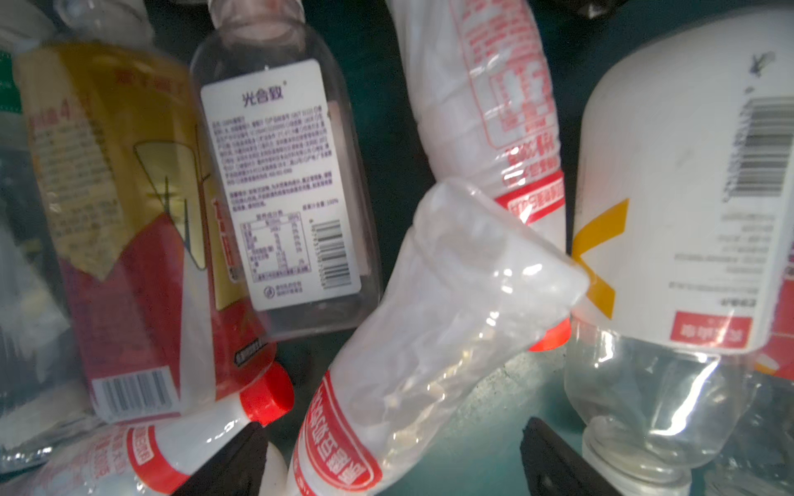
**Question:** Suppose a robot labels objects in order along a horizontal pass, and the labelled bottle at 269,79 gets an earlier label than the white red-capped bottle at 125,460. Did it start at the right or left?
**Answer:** right

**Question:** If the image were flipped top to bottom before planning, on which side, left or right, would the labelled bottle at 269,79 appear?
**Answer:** left

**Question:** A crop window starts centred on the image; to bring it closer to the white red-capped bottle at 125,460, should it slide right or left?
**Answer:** left

